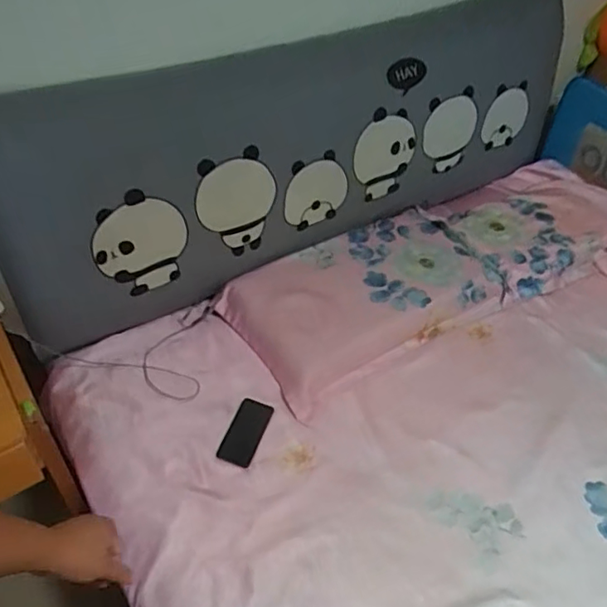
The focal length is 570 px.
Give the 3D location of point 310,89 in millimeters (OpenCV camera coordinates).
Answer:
(16, -494, 1331)

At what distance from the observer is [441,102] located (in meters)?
1.62

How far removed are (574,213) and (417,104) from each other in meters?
0.62

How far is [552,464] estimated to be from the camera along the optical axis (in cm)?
121.1

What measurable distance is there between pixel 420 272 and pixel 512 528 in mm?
671

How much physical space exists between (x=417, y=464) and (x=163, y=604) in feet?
1.88

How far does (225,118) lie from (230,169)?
0.469 feet

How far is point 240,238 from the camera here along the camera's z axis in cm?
144.7

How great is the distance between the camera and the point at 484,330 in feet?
4.89

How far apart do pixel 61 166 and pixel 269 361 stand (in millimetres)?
626

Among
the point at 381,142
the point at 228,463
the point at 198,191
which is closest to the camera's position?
the point at 228,463

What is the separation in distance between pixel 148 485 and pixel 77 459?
196mm

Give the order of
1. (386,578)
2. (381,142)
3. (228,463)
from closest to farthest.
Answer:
(386,578), (228,463), (381,142)

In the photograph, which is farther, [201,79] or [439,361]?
[439,361]

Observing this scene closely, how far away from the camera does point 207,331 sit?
56.58 inches

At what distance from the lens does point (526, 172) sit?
1990 millimetres

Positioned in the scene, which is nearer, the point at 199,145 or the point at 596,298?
the point at 199,145

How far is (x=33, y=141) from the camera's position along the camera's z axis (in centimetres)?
105.8

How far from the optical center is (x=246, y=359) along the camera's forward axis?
1.37 metres

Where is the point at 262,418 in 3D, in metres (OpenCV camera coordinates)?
(-0.093, 0.260, 1.273)

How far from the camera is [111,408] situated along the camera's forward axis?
128.3 cm

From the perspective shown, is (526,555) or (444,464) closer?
(526,555)

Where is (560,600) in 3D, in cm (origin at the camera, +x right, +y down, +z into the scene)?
(46.4, 53.8, 102.5)
